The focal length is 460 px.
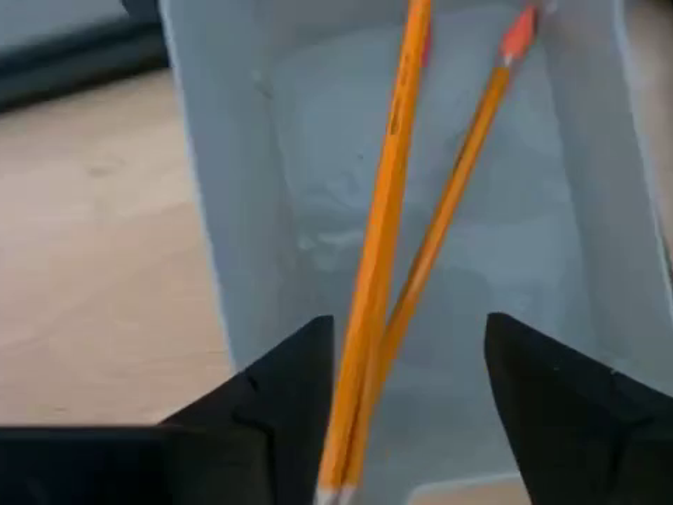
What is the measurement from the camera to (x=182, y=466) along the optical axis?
0.037m

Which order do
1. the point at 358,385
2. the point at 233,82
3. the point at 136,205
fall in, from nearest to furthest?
1. the point at 358,385
2. the point at 233,82
3. the point at 136,205

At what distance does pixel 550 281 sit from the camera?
0.626 feet

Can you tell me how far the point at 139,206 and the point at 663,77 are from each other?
24.3cm

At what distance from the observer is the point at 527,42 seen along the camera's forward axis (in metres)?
0.185

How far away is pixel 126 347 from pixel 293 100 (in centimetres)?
14.4

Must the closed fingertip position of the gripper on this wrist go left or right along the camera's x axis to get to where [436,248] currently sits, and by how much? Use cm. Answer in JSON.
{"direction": "right", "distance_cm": 2.5}

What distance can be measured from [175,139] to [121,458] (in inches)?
8.18

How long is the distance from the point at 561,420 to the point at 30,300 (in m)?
0.253

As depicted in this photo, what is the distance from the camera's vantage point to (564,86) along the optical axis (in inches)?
7.00

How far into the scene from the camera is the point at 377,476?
8.08 inches

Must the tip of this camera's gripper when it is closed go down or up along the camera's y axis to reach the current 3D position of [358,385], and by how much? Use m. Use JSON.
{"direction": "down", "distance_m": 0.022}

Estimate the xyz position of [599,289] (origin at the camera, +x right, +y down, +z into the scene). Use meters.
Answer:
(0.109, 0.015, 0.180)

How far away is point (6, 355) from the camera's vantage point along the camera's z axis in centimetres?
23.9

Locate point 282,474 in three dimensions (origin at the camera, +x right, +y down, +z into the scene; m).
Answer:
(-0.007, 0.031, 0.064)

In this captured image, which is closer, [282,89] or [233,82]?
[233,82]

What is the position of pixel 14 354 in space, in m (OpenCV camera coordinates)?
(-0.163, 0.052, 0.239)

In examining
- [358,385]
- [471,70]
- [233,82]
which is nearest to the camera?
[358,385]

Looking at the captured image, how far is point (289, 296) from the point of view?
0.609 ft

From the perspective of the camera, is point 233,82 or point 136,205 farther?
point 136,205

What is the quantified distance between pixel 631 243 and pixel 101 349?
24.1 centimetres

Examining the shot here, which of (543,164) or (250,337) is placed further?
(543,164)

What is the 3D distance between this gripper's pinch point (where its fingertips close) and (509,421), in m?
0.030

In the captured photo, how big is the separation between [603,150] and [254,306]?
139 millimetres

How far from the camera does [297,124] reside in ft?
0.682

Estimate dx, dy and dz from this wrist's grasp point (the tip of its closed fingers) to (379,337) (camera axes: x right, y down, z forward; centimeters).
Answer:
(-0.3, 0.8, 3.7)

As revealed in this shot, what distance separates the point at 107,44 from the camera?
0.691ft
